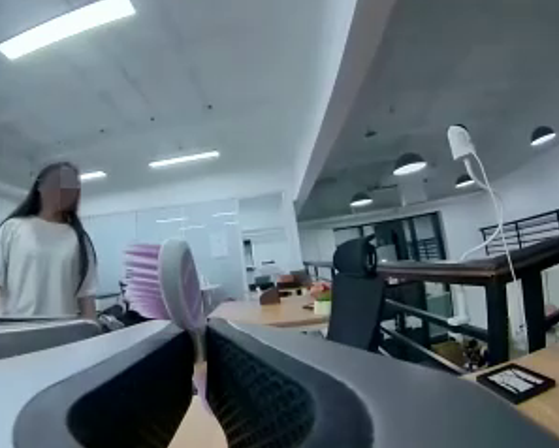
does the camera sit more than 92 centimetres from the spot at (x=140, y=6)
Yes
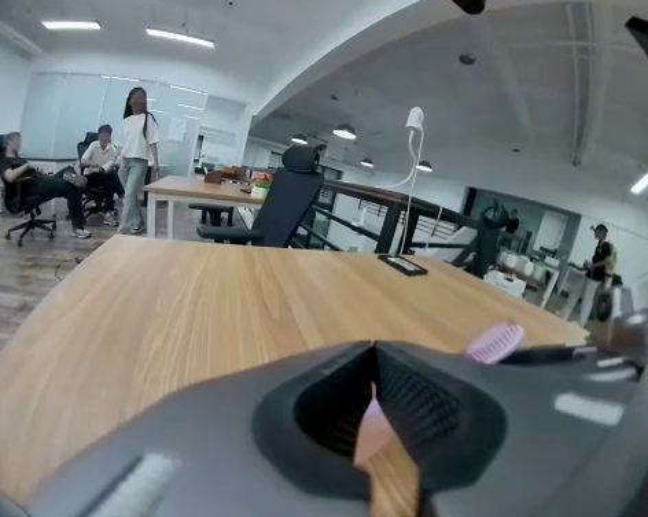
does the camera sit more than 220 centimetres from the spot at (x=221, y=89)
Yes
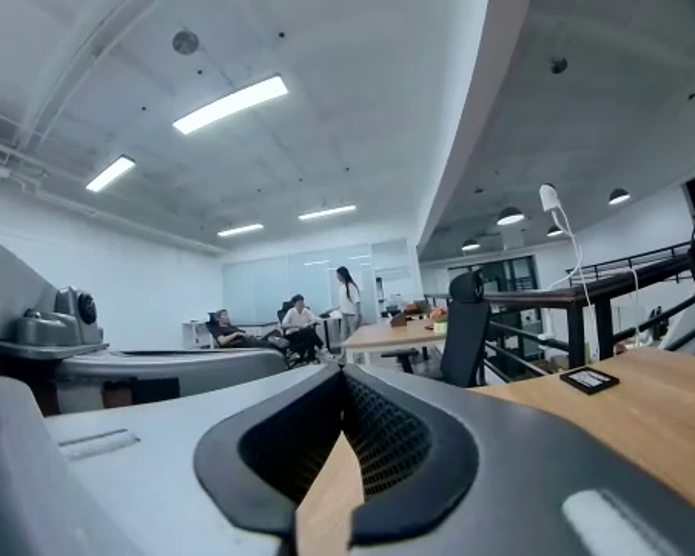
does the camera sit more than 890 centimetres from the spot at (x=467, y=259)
No
